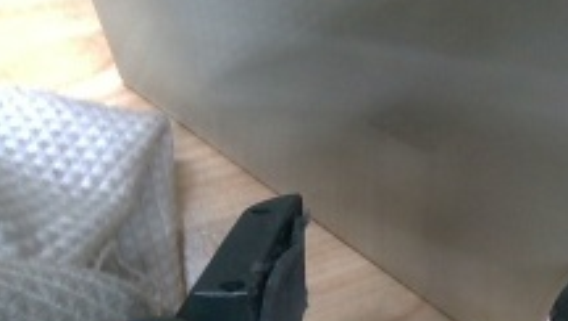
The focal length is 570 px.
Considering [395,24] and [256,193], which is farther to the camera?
[256,193]

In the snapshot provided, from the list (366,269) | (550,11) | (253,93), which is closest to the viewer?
(550,11)

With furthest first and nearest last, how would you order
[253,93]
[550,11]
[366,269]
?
[366,269] → [253,93] → [550,11]

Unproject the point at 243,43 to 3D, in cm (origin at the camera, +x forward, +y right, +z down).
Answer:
(9.2, -0.6, -1.8)

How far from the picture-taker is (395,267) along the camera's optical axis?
13.1 centimetres

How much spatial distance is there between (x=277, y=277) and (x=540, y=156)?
39 mm

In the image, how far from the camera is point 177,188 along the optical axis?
0.470 feet

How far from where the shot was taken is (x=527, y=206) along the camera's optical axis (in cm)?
7.3

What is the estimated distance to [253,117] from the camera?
0.107 m

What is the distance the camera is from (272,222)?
91mm

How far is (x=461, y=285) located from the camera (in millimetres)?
99

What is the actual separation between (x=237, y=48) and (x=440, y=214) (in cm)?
4.1

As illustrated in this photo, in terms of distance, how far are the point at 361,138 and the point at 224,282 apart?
3.2 cm

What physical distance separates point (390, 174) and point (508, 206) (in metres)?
0.027

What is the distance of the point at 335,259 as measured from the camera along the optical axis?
5.38 inches

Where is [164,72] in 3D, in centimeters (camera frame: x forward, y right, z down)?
(12.2, -2.3, -1.7)

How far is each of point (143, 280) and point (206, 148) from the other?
0.158 ft

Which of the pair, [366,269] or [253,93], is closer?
[253,93]

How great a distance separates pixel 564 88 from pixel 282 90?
43mm

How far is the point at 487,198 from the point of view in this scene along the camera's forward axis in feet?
0.254

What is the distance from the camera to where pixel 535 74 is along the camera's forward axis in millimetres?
71

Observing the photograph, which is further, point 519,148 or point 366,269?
point 366,269

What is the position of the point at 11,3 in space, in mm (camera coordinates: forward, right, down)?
(167, -71, -41)
